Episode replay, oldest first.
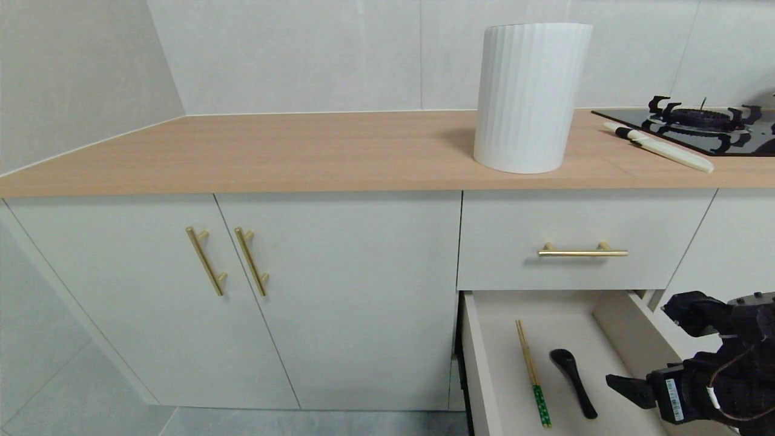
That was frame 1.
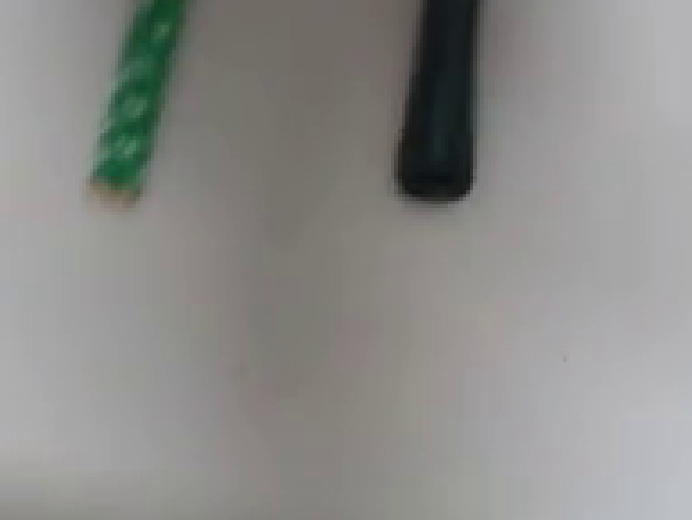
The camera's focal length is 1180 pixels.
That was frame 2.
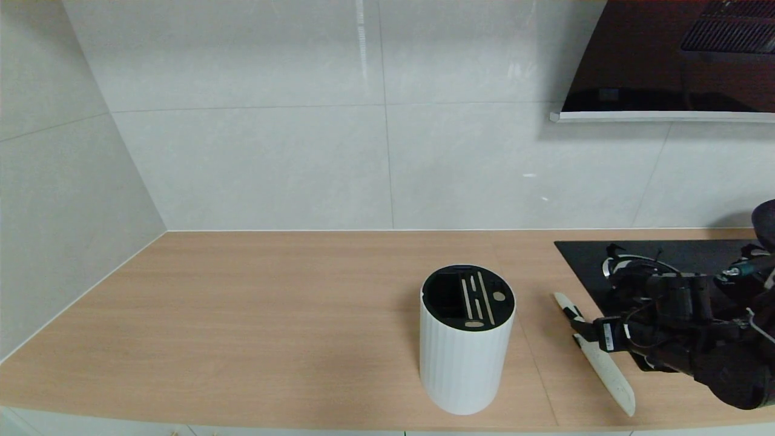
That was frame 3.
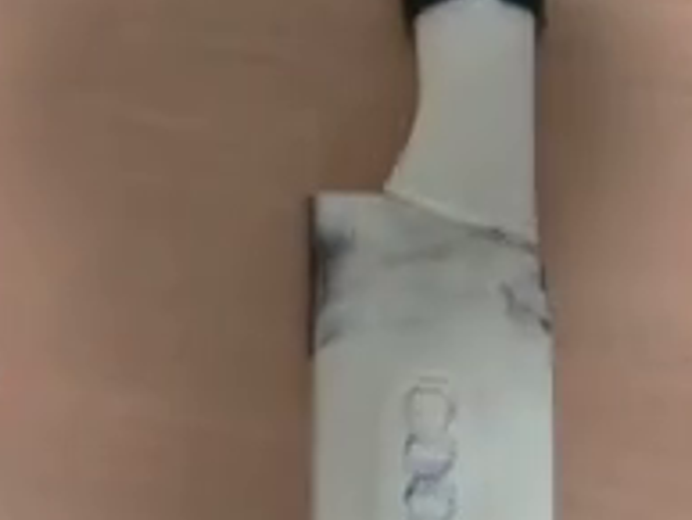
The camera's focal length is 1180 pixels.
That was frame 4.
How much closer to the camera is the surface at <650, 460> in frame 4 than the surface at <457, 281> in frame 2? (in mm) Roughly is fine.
98
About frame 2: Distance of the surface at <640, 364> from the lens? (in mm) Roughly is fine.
335
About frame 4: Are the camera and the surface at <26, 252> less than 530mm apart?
yes
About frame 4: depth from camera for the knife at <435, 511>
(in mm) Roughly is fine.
220
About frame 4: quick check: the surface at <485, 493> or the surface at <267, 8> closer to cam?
surface at <485, 493>
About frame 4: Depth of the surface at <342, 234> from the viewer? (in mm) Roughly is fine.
237
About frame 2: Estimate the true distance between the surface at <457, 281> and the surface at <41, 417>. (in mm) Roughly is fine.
123
